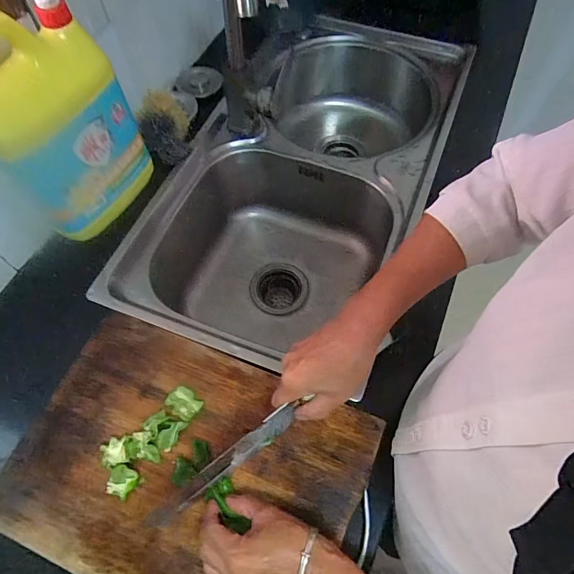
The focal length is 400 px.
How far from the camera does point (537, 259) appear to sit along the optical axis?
0.847ft

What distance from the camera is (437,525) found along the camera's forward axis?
31.7 cm

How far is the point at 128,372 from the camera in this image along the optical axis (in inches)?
19.54

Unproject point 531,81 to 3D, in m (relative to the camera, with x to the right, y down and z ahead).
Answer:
(0.659, -0.547, 1.112)

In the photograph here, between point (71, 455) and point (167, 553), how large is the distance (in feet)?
0.510

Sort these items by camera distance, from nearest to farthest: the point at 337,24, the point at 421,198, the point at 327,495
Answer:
the point at 327,495 → the point at 421,198 → the point at 337,24

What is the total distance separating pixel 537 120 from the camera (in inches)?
48.76

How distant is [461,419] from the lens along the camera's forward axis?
0.925ft

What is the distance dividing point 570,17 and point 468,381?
114.7 cm

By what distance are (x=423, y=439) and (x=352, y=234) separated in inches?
19.30

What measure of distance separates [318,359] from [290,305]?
428 millimetres

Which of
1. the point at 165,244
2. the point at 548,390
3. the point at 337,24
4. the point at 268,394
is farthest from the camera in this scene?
the point at 337,24

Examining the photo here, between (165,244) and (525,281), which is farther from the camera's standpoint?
(165,244)

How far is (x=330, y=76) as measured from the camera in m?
0.891

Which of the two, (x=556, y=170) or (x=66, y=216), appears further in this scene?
(x=66, y=216)

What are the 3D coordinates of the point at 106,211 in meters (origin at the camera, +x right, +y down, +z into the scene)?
(-0.256, -0.104, 0.582)

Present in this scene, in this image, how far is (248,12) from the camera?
0.409m

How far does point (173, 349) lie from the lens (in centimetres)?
50.9

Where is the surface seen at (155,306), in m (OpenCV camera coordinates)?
(-0.187, 0.031, 0.578)

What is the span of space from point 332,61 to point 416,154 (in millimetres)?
329

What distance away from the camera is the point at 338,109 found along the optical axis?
0.939 metres

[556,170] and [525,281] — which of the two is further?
[556,170]

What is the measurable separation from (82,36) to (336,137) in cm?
56.2
